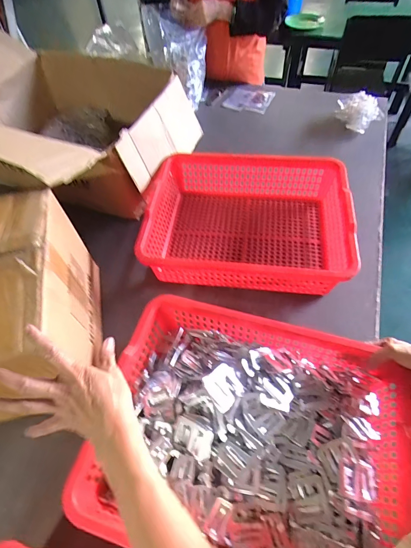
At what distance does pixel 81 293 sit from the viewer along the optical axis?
630mm

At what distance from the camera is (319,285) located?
0.716 m

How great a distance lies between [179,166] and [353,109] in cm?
64.6

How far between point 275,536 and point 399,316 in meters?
1.461

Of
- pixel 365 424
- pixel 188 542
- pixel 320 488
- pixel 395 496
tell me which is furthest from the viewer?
pixel 365 424

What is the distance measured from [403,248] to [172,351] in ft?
5.110

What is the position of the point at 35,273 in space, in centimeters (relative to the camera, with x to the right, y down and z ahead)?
(-25.6, 0.0, 47.5)

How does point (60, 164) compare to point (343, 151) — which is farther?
point (343, 151)

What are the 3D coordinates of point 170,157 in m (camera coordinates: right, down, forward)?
(-0.095, -0.319, 0.869)

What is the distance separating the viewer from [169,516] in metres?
0.289

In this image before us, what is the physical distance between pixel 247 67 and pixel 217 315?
1134 mm

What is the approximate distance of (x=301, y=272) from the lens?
25.30 inches

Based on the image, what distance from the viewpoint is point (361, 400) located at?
1.895ft

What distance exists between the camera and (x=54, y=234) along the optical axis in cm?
56.7

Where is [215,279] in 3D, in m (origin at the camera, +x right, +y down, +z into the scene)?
(0.024, 0.013, 0.742)

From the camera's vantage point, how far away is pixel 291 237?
84.9 centimetres

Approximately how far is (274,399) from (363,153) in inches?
38.10

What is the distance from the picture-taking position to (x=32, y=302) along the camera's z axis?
45.2 centimetres

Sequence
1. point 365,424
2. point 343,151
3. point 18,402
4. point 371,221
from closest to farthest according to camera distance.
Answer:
1. point 18,402
2. point 365,424
3. point 343,151
4. point 371,221

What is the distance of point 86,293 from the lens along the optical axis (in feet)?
2.183

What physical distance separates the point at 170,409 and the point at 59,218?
41.8 centimetres

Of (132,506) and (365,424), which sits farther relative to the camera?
(365,424)

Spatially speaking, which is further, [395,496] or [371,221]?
[371,221]
